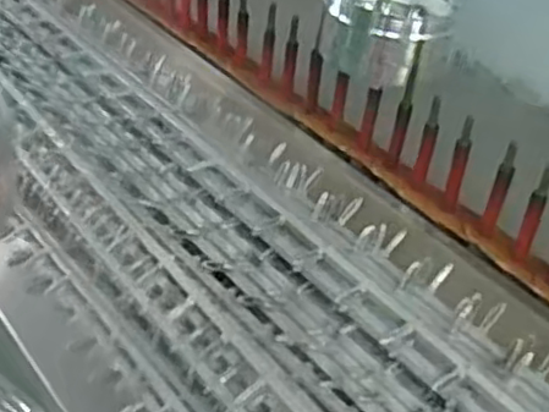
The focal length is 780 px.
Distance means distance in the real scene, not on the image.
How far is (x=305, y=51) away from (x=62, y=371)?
1.760ft

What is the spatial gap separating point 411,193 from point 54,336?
495 millimetres

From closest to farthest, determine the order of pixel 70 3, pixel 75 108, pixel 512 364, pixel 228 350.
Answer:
pixel 512 364 < pixel 228 350 < pixel 75 108 < pixel 70 3

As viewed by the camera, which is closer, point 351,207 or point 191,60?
point 351,207

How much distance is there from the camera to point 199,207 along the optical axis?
3.155ft

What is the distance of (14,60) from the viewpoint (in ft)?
3.930

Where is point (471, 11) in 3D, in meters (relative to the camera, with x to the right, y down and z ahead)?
(0.340, -0.338, 1.391)

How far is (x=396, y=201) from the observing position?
1048 mm

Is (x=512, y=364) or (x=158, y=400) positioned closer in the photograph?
(x=512, y=364)

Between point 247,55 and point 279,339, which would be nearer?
point 279,339

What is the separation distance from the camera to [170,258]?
0.912 metres

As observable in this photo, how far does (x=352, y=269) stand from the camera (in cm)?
85.0

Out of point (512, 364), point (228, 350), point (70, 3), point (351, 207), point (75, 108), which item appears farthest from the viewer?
point (70, 3)

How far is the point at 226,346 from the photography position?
2.824 feet

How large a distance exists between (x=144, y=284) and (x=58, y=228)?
0.218 m

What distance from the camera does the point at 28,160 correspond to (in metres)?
1.093

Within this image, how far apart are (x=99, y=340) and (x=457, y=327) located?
45.9 centimetres

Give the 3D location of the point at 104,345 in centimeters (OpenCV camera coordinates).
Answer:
(-22.0, 18.1, 100.3)

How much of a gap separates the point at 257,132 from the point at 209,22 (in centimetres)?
28.0

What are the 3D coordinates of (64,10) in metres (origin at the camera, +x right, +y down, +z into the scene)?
(-0.345, -0.322, 1.268)

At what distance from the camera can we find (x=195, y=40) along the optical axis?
1259mm

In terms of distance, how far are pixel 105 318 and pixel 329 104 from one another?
41.9 centimetres

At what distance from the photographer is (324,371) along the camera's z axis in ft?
2.576
